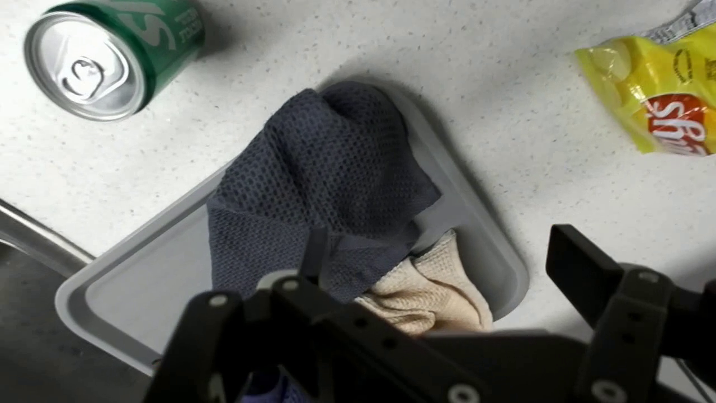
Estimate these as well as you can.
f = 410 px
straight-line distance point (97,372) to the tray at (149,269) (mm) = 447
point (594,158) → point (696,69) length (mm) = 107
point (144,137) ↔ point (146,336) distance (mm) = 243
